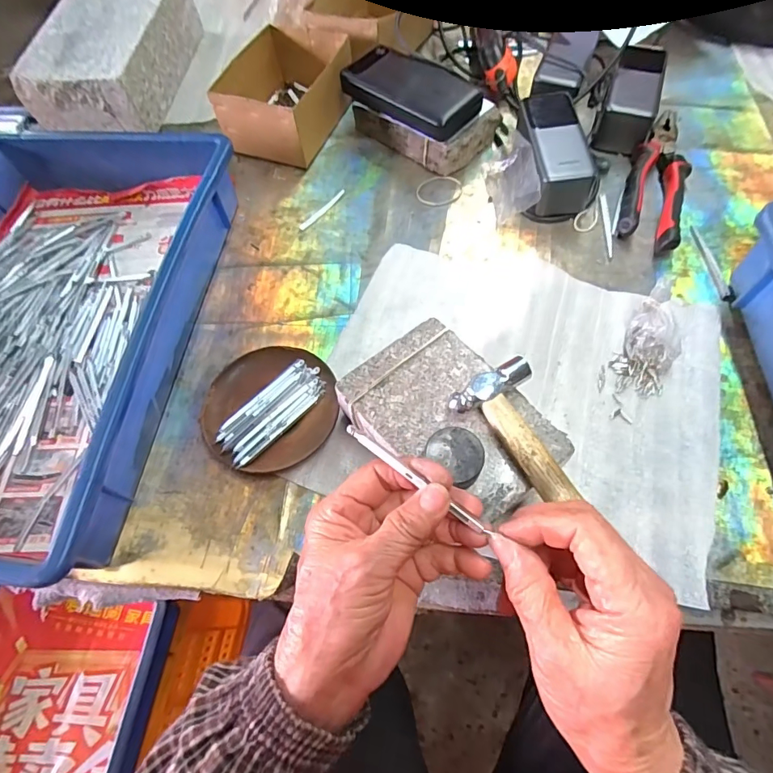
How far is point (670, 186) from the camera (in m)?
0.481
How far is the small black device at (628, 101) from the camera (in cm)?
53.0
